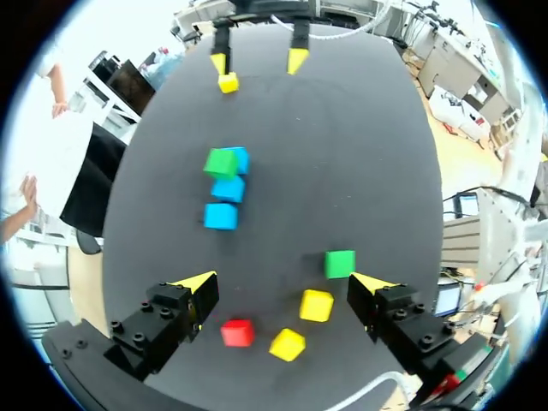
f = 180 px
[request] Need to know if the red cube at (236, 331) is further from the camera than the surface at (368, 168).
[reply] No
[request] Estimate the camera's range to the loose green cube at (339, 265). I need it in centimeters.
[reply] Maybe 19.1 centimeters.
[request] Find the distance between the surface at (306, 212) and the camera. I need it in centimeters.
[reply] Its depth is about 23.6 centimeters.
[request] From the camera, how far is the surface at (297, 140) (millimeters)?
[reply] About 260 millimeters from the camera.
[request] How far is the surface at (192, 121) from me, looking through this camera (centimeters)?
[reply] The depth is 29.1 centimeters.
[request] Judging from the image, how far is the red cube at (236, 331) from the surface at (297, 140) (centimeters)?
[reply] I get 28.1 centimeters.
